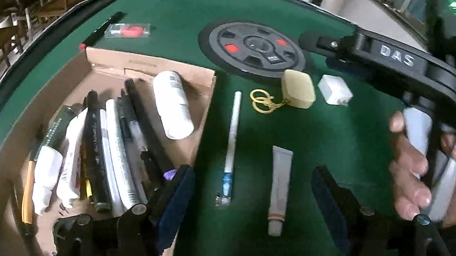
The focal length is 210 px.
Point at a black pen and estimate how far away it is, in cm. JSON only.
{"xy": [102, 30], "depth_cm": 29.4}
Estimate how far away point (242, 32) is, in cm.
40.8
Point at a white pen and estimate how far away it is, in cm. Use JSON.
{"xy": [232, 140], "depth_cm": 22.6}
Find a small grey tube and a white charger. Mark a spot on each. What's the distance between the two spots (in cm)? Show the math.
Small grey tube: pixel (281, 189), depth ≈ 19.9 cm
White charger: pixel (334, 89), depth ≈ 32.0 cm
Gap in the image plane ≈ 15.6 cm
Depth gap = 32.0 − 19.9 = 12.1 cm
Straight-line distance = √(gap in the image plane² + depth gap²) = √(15.6² + 12.1²) = 19.7 cm
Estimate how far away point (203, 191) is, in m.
0.184
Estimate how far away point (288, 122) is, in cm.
27.6
